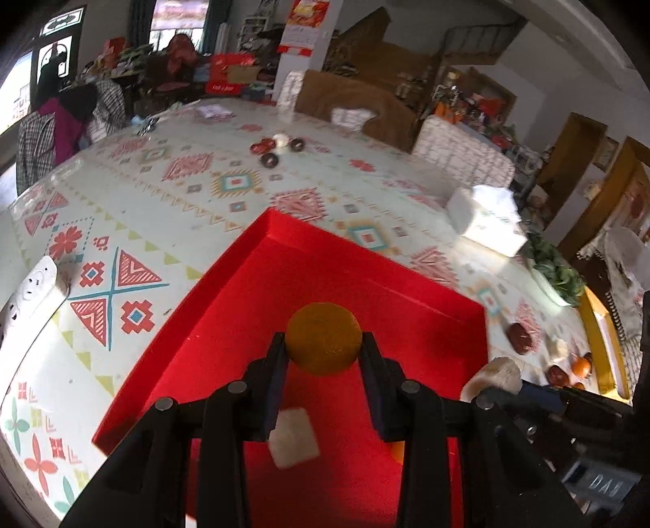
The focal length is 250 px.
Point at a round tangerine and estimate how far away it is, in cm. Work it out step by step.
Position in the image: (323, 343)
Edges: (285, 330), (360, 348)
Size in pixels = √((360 - 285)² + (348 - 330)²) = 77 px
Physical size ≈ 3.5 cm
Depth = focal length × physical size / size in pixels = 250 × 3.5 / 77 = 11.4 cm
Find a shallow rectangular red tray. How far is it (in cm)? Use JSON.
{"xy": [366, 260], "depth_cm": 22.6}
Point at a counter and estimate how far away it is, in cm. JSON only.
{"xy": [171, 211], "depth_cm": 23.9}
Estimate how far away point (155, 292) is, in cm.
17.6
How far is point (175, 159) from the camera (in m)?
0.312
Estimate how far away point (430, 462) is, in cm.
4.6
